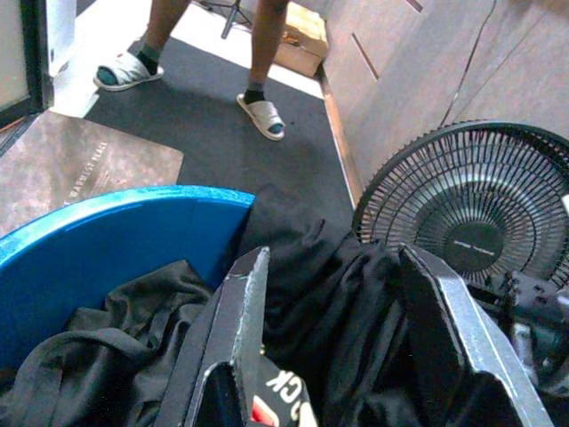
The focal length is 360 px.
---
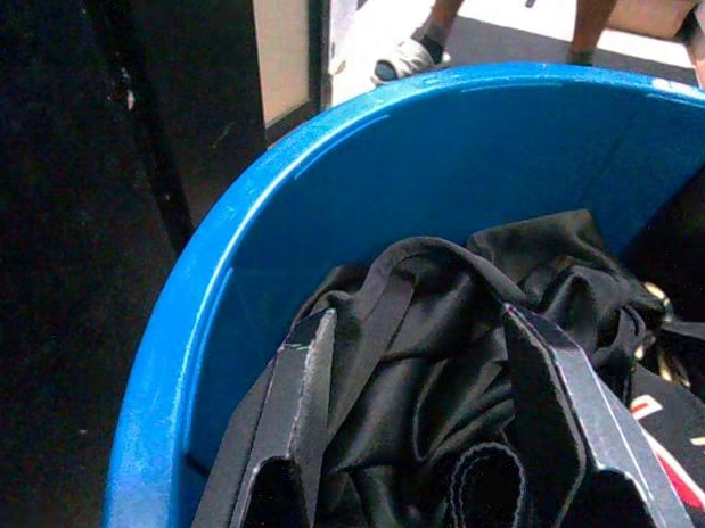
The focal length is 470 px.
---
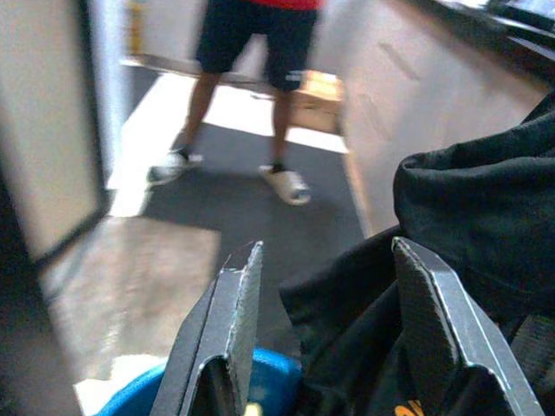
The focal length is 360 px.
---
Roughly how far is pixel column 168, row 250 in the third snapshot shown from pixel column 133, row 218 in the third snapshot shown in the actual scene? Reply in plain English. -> Just about 175 millimetres.
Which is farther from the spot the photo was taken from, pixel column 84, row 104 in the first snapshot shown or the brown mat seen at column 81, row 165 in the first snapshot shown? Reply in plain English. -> Probably pixel column 84, row 104 in the first snapshot shown.
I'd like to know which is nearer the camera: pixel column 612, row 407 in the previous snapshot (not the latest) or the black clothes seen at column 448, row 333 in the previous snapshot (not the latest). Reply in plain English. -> It's pixel column 612, row 407 in the previous snapshot (not the latest).
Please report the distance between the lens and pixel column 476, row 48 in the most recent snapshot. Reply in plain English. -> Close to 963 millimetres.
